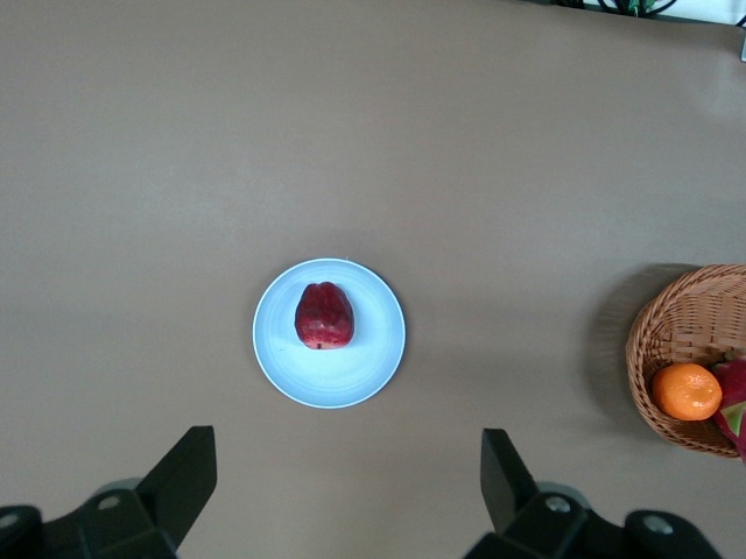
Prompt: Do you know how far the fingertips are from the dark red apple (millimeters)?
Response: around 378 millimeters

